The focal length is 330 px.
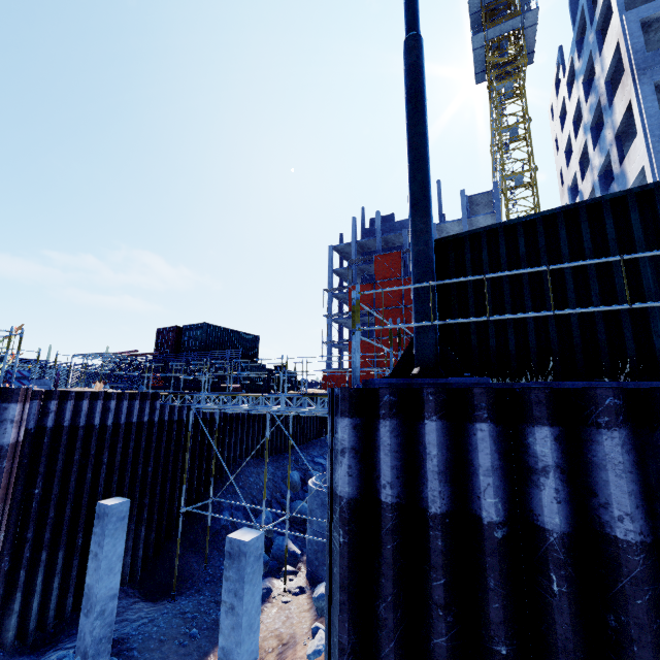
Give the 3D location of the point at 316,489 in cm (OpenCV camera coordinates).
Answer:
(-55, 633, 1310)

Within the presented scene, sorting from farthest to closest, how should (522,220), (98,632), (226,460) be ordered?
(226,460) → (98,632) → (522,220)

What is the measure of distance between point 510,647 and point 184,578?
49.9 ft

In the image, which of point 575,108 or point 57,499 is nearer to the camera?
point 57,499

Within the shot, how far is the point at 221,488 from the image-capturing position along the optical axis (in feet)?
57.1

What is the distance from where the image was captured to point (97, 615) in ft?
29.1

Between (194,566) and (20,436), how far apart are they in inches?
395

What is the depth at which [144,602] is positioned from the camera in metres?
12.5

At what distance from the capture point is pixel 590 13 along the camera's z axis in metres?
22.6

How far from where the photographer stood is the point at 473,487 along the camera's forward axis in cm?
326

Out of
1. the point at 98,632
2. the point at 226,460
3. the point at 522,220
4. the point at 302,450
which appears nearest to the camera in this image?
the point at 522,220

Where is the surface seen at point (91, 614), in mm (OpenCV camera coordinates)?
(-6421, 7641, 8875)

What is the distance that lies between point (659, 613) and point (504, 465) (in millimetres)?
1393

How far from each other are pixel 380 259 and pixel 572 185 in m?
22.2

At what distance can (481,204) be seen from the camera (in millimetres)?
54531

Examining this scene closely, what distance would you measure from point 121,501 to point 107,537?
0.90m

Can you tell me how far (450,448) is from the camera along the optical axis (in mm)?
3467

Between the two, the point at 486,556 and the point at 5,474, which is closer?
the point at 486,556

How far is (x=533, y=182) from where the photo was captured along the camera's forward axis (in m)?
28.7

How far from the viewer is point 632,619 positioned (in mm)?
2562

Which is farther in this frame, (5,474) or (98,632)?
(98,632)

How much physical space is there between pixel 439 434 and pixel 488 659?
1931 millimetres

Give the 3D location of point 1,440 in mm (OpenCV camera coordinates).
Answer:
(-7200, 2430, 7234)
